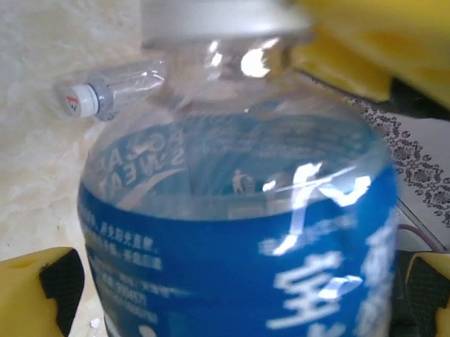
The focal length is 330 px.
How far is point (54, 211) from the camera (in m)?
0.30
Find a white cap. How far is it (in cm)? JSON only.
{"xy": [81, 102], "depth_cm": 31.8}
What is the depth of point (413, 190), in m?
0.64
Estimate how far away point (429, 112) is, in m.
0.10
